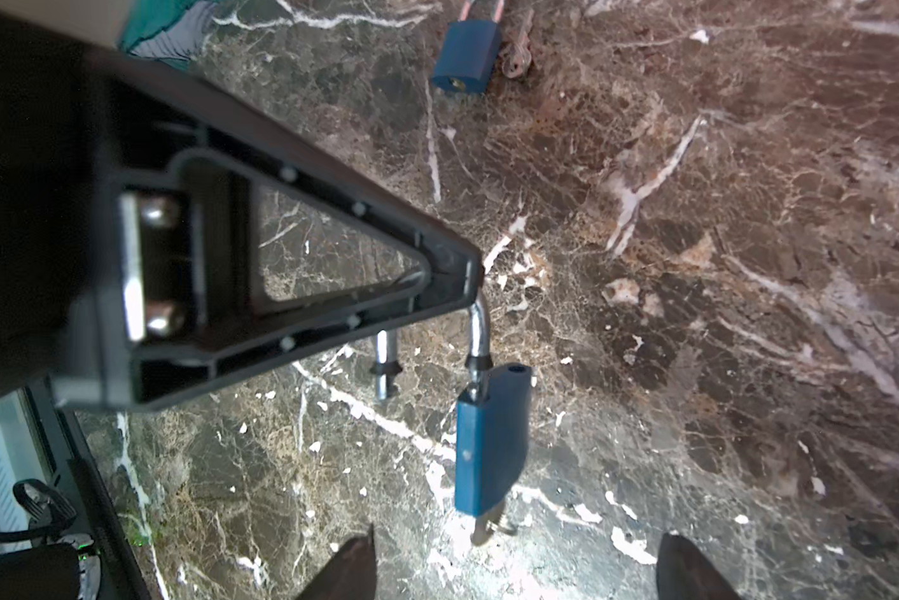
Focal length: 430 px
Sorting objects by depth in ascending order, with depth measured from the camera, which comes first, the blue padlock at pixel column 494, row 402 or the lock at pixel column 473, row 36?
the blue padlock
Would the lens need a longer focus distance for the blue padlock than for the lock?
no
